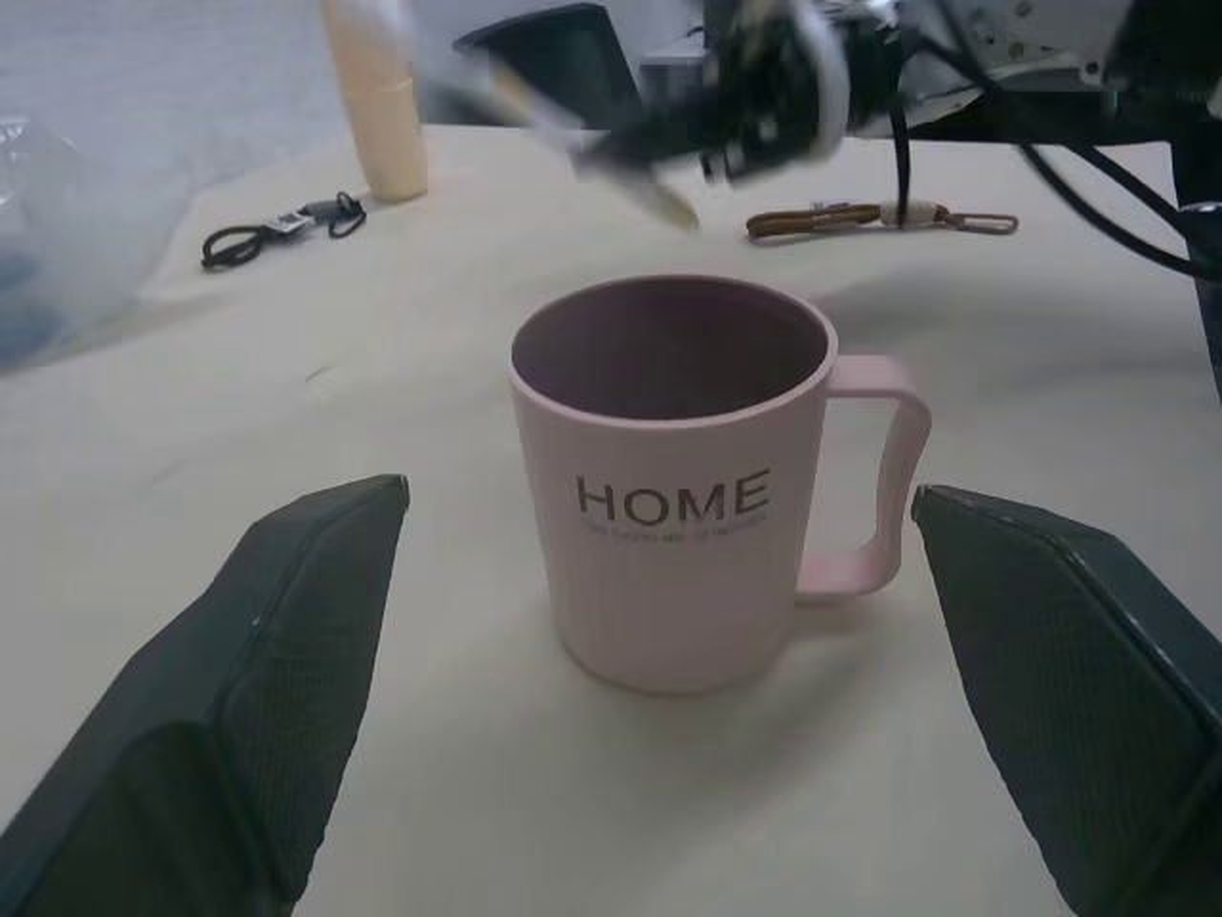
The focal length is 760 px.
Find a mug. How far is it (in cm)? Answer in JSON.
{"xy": [676, 516], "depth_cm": 16.4}
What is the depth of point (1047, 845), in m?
0.07
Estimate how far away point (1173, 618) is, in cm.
6.5
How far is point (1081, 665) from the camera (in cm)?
6.8
